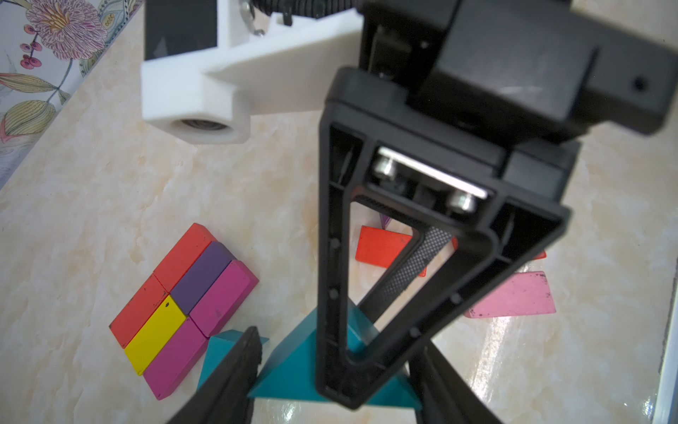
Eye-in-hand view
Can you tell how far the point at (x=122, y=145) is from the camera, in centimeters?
31.1cm.
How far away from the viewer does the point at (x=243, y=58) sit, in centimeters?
7.6cm.
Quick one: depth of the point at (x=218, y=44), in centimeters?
7.8cm.
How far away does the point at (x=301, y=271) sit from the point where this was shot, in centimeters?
22.6cm.
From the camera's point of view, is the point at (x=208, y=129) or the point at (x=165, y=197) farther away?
The point at (x=165, y=197).
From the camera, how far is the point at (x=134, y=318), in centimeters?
22.6cm.
